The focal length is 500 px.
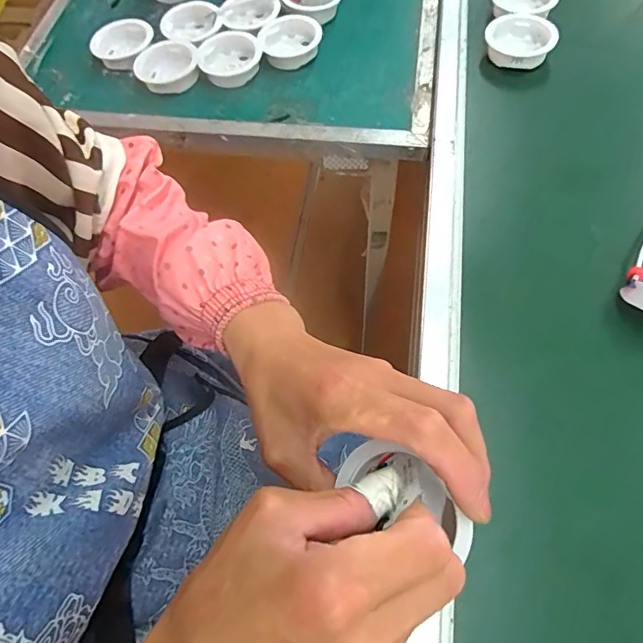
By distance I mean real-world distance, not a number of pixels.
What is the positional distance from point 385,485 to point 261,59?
1.669 ft

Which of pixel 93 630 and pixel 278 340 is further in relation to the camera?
pixel 93 630

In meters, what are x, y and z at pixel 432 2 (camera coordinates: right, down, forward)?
(0.138, -0.398, 0.623)

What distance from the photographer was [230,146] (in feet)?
1.77

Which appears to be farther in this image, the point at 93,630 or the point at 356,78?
the point at 356,78

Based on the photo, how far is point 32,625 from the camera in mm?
242

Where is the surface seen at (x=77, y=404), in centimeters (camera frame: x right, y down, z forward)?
(-13.1, 4.5, 26.9)

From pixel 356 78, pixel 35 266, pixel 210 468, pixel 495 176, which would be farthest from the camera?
pixel 356 78

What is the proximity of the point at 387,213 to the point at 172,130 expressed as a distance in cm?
27.1

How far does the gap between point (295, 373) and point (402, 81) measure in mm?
427

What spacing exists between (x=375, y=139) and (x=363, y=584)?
43.7 cm

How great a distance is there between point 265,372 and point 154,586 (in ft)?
0.63

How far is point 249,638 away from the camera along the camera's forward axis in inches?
7.40

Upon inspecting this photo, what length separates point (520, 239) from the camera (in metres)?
0.46

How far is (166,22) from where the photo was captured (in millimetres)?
592

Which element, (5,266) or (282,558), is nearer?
(282,558)

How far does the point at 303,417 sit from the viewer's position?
25.4 centimetres

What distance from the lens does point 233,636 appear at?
0.627 ft

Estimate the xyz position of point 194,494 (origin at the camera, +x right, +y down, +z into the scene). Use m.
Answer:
(-0.095, 0.131, 0.377)

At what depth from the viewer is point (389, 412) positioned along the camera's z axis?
0.23 m

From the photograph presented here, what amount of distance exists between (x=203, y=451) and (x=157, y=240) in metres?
0.17

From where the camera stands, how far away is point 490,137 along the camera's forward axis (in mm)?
495

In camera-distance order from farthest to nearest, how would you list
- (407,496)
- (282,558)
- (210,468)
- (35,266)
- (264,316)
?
1. (210,468)
2. (264,316)
3. (35,266)
4. (407,496)
5. (282,558)
